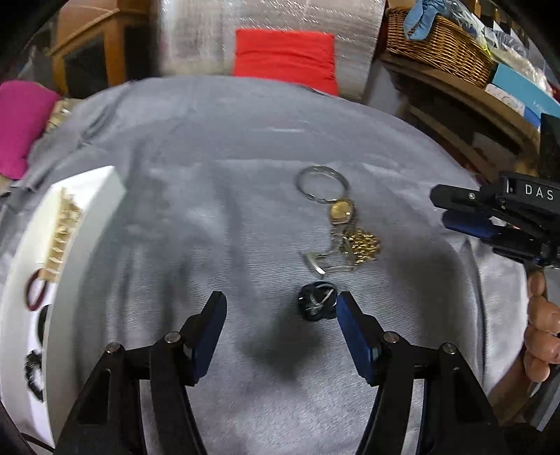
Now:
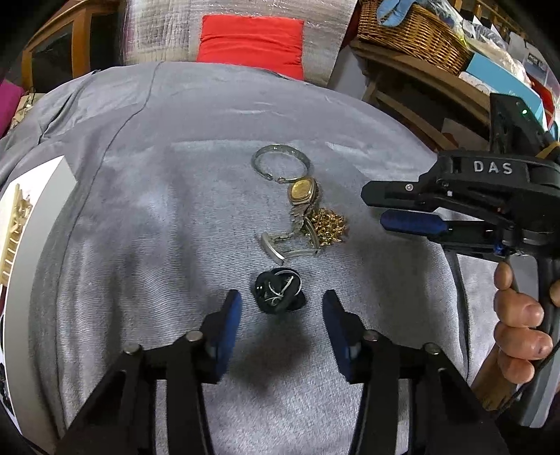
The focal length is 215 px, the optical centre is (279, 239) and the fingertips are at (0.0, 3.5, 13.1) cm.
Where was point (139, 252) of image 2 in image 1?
[193, 261]
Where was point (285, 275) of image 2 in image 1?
[325, 288]
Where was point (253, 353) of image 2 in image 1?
[293, 355]
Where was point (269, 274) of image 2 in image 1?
[311, 287]
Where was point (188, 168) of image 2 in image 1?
[234, 185]
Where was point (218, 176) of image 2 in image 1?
[263, 194]
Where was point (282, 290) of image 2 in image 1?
[322, 301]
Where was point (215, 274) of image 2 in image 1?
[262, 284]
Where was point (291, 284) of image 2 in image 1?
[330, 296]
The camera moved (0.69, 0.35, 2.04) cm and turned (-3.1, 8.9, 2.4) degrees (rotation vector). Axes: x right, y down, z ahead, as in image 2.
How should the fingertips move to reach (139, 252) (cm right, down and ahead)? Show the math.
Same point in image 1: (193, 261)
Lens distortion: too large to triangulate
Depth ≈ 13.5 cm
Right of the camera ≈ -10.4 cm
Down from the camera ≈ 1.0 cm
Offset = (right, down, depth) − fingertips = (-10.4, 1.0, 13.5) − (0.0, 3.5, 13.1) = (-10.4, -2.5, 0.4) cm
Between the fingers? no
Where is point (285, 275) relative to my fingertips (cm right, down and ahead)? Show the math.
Same point in image 1: (325, 288)
Lens distortion: small
Corrected for the turn = (325, 288) rotated by (3.1, -8.9, -2.4) degrees = (292, 274)
Shift in x = 292 − 285 = 7 px, too small to triangulate
Depth ≈ 13.3 cm
Right of the camera = (x − centre x) × depth ÷ focal length = (285 − 279) × 13.3 ÷ 215 = 0.4 cm
Down from the camera = (y − centre y) × depth ÷ focal length = (275 − 239) × 13.3 ÷ 215 = 2.2 cm
Offset = (right, down, depth) − fingertips = (0.4, 2.2, 13.3) − (0.0, 3.5, 13.1) = (0.4, -1.3, 0.2) cm
Between the fingers? maybe
